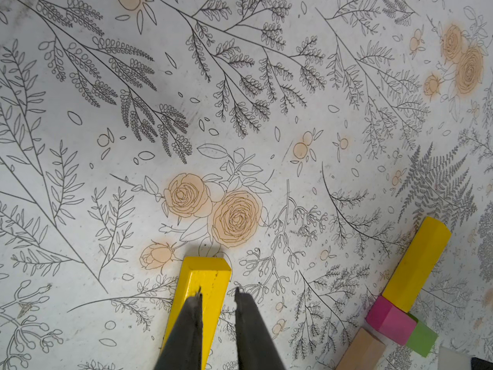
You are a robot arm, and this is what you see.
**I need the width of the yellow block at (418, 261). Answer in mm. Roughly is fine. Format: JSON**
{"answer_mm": 32}

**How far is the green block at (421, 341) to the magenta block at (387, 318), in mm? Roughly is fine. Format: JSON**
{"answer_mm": 88}

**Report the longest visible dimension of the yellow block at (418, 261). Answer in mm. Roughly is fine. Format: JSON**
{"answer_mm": 90}

